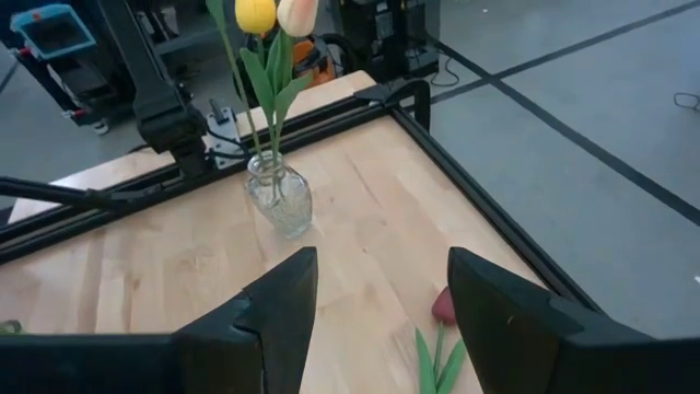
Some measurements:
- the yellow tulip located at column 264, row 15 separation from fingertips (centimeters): 26.5
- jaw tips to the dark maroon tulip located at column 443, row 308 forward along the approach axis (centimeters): 22.4
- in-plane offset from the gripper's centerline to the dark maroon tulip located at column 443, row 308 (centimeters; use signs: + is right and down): [9.0, 19.2]
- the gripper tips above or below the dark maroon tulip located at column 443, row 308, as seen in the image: above
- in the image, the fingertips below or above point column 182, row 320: above
